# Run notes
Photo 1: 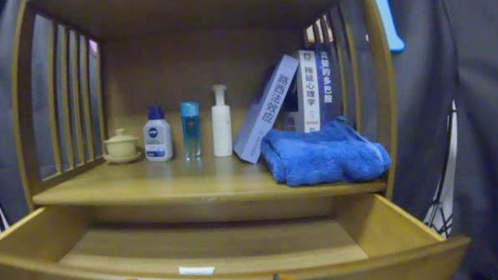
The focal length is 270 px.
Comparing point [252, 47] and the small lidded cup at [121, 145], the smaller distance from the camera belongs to the small lidded cup at [121, 145].
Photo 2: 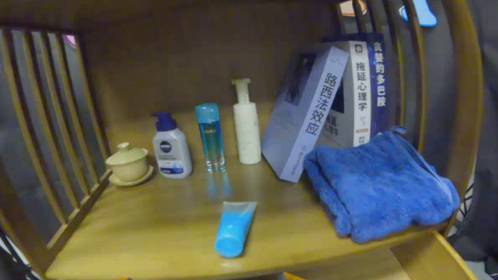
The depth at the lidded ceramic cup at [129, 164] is 45.8 cm.
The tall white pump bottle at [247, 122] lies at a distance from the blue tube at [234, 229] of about 28.3 cm.
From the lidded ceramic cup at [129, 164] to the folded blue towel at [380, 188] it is 40.6 cm.
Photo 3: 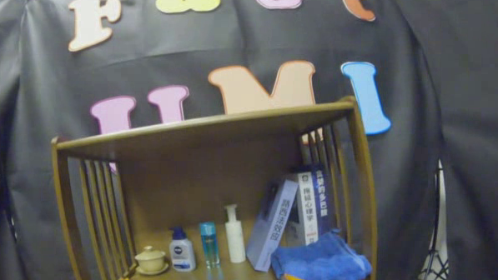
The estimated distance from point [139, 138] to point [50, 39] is 79.3 cm.
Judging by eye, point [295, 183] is 62.0 cm from the camera.
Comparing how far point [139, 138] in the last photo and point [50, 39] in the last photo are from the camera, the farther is point [50, 39] in the last photo.
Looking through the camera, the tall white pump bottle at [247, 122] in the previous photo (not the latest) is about 51.7 cm away.
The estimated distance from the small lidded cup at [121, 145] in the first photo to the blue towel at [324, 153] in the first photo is 38.8 cm.
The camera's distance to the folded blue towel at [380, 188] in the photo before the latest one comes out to 28.7 cm.
